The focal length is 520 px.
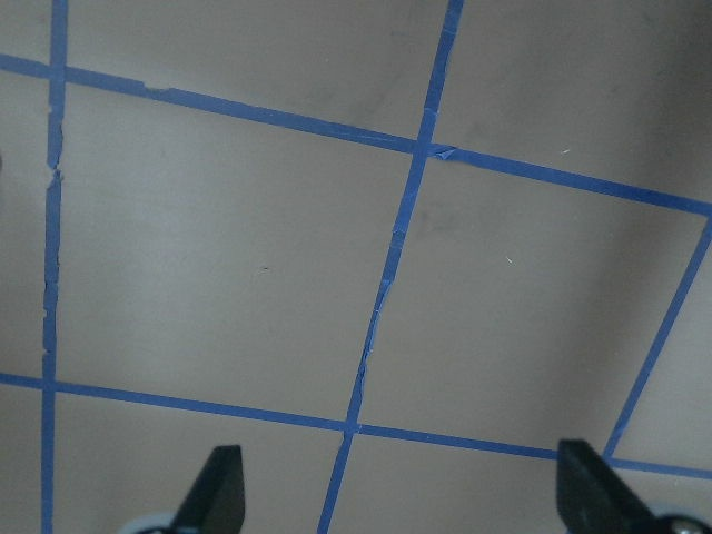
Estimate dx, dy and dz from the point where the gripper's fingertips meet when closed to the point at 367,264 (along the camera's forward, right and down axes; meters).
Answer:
(0.227, -0.005, -0.061)

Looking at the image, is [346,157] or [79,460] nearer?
[346,157]

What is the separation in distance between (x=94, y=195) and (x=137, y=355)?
0.127 metres

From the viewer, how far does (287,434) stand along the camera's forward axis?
435 millimetres

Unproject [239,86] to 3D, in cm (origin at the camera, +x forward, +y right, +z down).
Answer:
(33.8, -7.7, -12.0)

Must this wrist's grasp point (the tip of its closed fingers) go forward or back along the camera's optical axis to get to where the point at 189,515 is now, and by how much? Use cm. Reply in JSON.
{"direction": "back", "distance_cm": 5.1}

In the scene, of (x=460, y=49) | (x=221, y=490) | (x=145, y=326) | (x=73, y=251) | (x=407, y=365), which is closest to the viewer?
(x=221, y=490)

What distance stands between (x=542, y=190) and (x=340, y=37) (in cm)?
17.7

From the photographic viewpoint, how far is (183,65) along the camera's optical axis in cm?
33.1

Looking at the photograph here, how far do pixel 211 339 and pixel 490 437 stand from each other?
0.251 meters

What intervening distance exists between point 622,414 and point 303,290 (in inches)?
11.80

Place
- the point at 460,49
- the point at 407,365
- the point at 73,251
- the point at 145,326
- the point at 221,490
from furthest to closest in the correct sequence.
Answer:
the point at 407,365
the point at 145,326
the point at 73,251
the point at 460,49
the point at 221,490

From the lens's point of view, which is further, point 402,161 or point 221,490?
point 402,161

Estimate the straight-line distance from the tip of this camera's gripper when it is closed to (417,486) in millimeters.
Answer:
336

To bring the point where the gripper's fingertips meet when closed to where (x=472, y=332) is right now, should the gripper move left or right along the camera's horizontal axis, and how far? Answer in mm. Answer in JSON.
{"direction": "right", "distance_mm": 79}

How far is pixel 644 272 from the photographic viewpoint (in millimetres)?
404

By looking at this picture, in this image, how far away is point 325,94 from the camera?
0.343m

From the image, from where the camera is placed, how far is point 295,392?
422 mm

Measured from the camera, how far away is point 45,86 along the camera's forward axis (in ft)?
1.083

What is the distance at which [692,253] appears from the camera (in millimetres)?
401

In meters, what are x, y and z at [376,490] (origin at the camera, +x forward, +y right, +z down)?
(0.462, 0.017, 0.198)

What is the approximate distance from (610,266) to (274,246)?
0.847ft

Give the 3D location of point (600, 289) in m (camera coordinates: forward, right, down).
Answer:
(0.407, 0.191, 0.016)

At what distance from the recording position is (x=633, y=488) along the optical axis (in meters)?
0.481

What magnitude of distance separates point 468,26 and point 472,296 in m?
0.192

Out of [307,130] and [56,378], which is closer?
[307,130]

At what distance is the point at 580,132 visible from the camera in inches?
14.29
